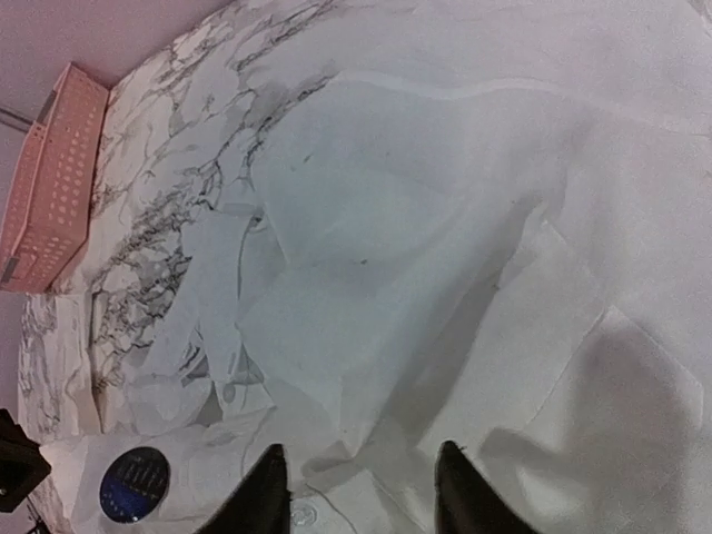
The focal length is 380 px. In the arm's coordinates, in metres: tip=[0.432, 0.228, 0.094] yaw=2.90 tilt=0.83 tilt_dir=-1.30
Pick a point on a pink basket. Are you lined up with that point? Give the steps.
Pink basket: at (46, 225)
Where the gripper would land if it went straight down: (434, 425)
Error right in the image ≈ -0.381 m
Error up in the image ≈ 0.156 m
Image right, in the arm's axes = (cos(yaw), sin(yaw)) = (cos(2.90), sin(2.90)) = (-0.971, 0.239)
Image up, in the arm's axes = (-sin(yaw), cos(yaw)) = (-0.239, -0.971)
Move = error right * image right + error up * image up = -0.381 * (-0.971, 0.239) + 0.156 * (-0.239, -0.971) = (0.333, -0.243) m
Target = tip + move = (0.432, 0.228) + (0.333, -0.243) = (0.765, -0.015) m
Length of the move = sqrt(0.333^2 + (-0.243)^2) = 0.412 m
Lined up (within 0.02 m)? 0.412 >= 0.02, so no
